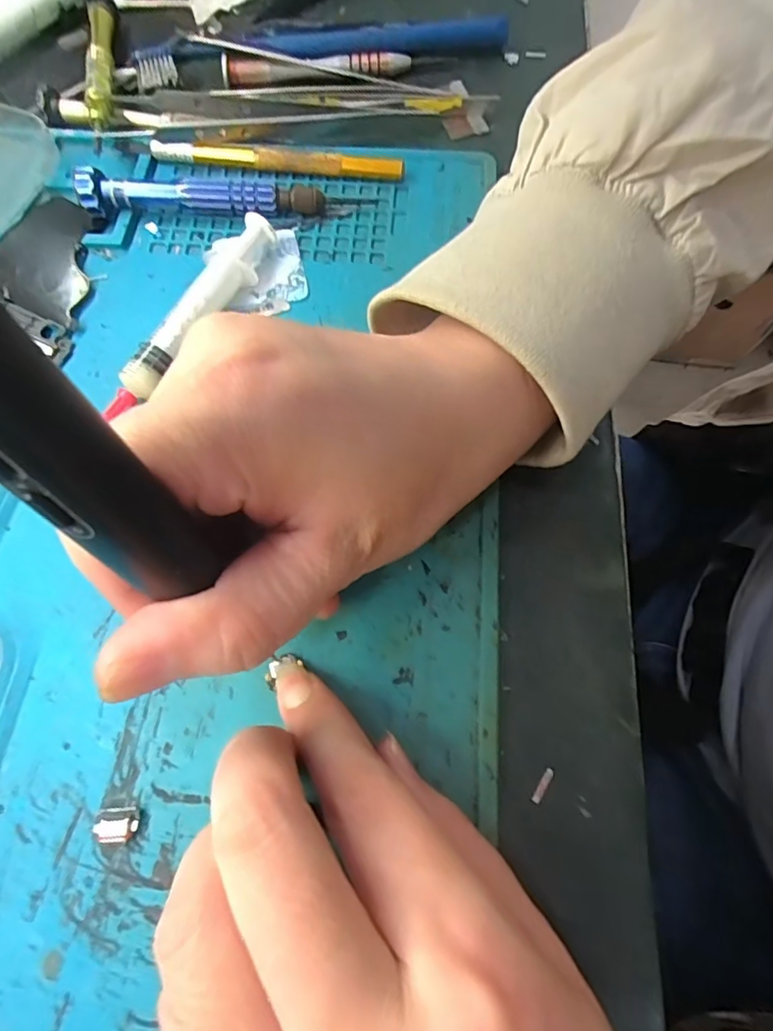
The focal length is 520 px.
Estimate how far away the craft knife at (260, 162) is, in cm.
23.4
